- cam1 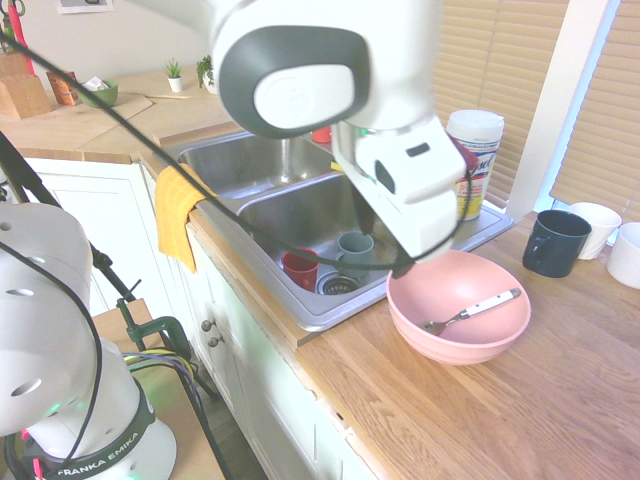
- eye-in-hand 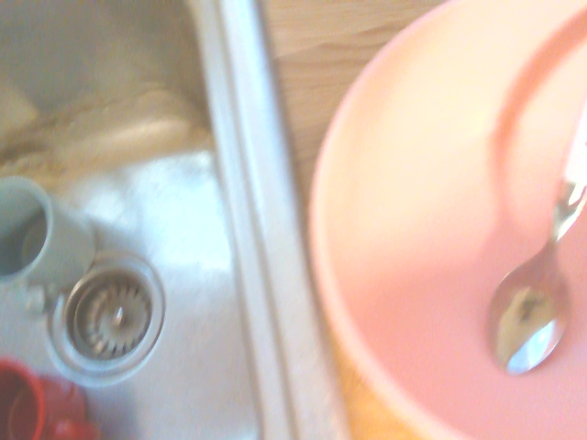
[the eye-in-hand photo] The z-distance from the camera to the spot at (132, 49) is 46.1 cm.
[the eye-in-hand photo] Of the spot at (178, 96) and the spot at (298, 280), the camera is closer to the spot at (298, 280).
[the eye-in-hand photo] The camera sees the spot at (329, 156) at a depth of 23.2 cm.
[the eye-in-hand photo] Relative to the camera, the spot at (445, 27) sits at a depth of 23.8 cm.
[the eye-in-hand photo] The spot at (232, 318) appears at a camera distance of 48.8 cm.
